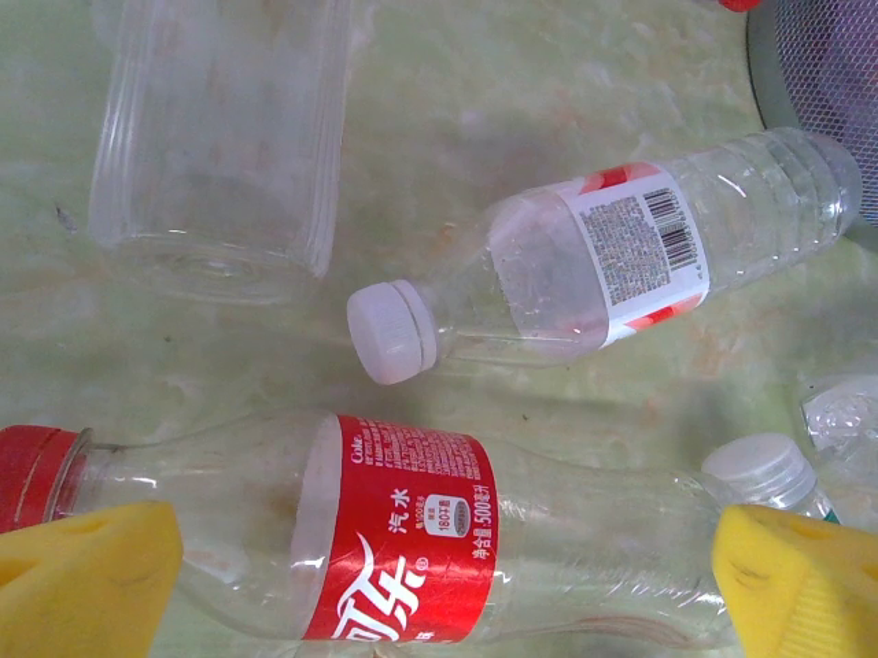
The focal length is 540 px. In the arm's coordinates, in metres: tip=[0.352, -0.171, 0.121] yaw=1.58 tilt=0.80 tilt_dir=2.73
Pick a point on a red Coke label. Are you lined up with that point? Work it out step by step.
Red Coke label: at (413, 558)
Where the gripper would land if it went straight down: (372, 477)
Gap right in the image ~ 0.011 m
Gap up in the image ~ -0.020 m
Image right, in the arm's axes = (cos(yaw), sin(yaw)) = (cos(1.58), sin(1.58)) = (-0.009, 1.000)
Image up, in the arm's axes = (-sin(yaw), cos(yaw)) = (-1.000, -0.009)
Move = gap right * image right + gap up * image up = 0.011 * (-0.009, 1.000) + (-0.020) * (-1.000, -0.009) = (0.020, 0.011) m
Target = tip + move = (0.352, -0.171) + (0.020, 0.011) = (0.372, -0.160) m
Length of the move = sqrt(0.020**2 + 0.011**2) = 0.023 m
Lined up (within 0.02 m)? 0.023 >= 0.02, so no
